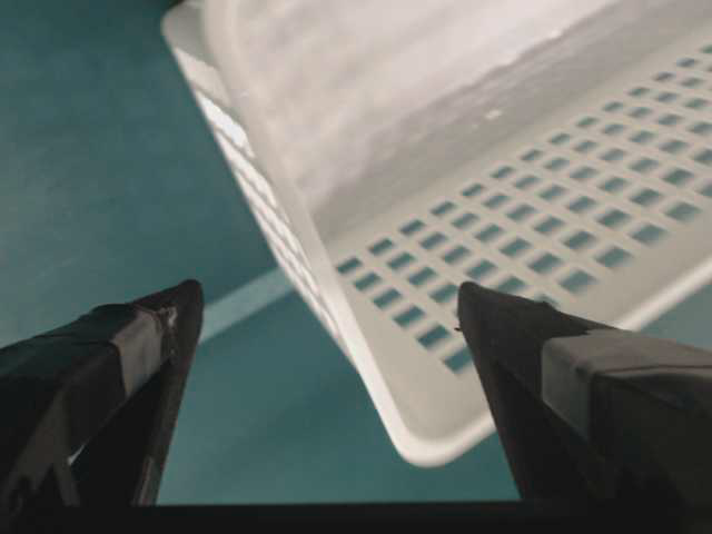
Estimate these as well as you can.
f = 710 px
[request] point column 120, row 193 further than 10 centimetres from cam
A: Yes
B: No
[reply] A: Yes
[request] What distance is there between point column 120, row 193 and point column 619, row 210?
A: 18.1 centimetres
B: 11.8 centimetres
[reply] A: 18.1 centimetres
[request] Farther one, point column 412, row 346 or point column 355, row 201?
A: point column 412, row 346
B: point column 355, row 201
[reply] B: point column 355, row 201
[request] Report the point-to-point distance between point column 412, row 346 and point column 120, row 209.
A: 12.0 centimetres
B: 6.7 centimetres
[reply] A: 12.0 centimetres
